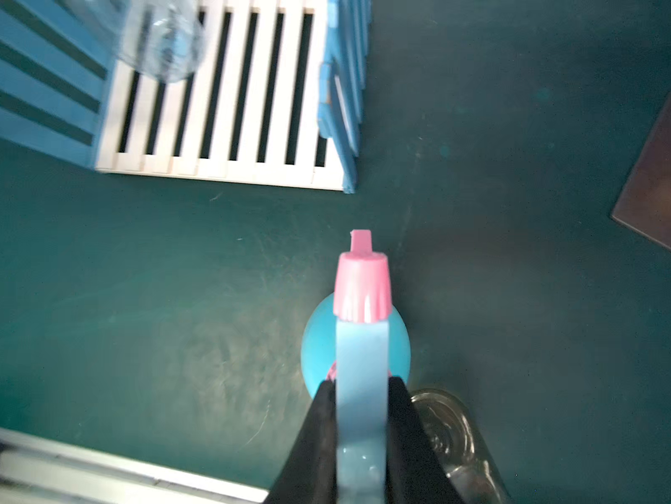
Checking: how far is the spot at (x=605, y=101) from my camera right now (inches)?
I'd say 11 in.

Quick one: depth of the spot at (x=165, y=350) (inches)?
That's 12 in.

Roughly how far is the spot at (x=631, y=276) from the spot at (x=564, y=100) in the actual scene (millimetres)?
It's about 179 mm.

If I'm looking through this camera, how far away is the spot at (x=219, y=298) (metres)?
I'd estimate 0.30 m.

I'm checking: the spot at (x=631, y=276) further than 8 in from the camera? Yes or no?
yes

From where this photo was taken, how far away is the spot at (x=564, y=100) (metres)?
I'd estimate 0.28 m.

